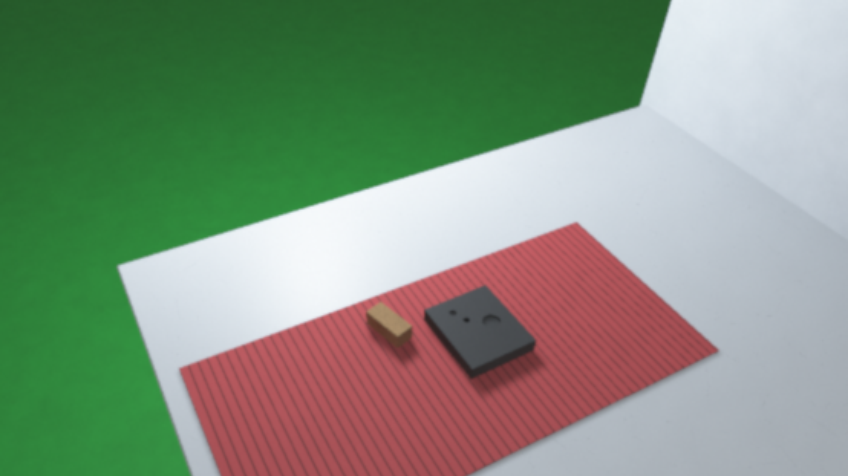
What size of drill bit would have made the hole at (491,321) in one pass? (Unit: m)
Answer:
0.02
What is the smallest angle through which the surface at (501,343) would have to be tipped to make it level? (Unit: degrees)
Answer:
0
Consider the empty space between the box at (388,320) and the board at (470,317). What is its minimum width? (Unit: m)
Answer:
0.03
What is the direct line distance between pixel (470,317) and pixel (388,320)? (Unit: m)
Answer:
0.10
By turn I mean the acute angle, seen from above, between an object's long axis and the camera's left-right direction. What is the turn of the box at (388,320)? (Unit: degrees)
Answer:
44
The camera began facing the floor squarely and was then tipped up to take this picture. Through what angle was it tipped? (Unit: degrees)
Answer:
49
